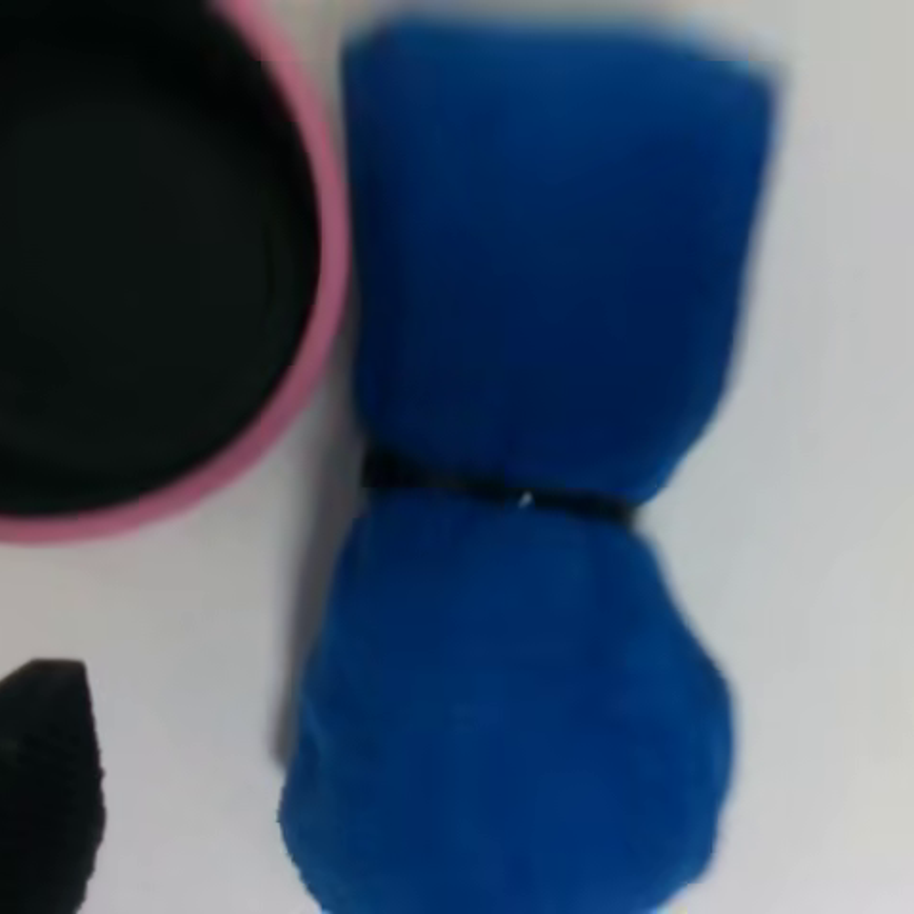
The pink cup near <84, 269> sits 12.9 cm from the gripper's fingertips.
